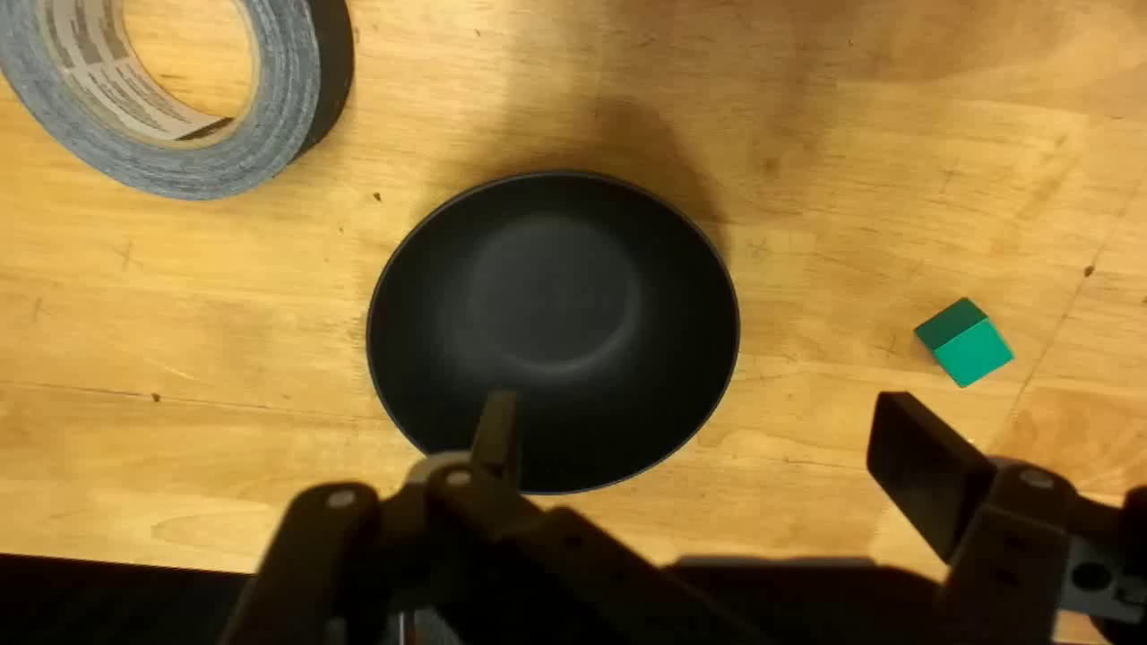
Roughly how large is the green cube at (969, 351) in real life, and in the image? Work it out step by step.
Physical span ≈ 4.3 cm
Edges: (942, 310), (986, 376)
Apparent span = √((986 − 942)² + (376 − 310)²) = 79 px
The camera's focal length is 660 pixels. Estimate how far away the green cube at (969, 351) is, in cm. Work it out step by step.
Distance from the camera = focal length × physical span / apparent span = 660 × 4.3 / 79 = 35.9 cm
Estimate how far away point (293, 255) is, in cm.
35.3
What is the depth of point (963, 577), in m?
0.083
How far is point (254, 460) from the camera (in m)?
0.421
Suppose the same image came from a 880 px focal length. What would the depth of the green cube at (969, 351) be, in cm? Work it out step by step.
Distance from the camera = focal length × physical span / apparent span = 880 × 4.3 / 79 = 47.9 cm
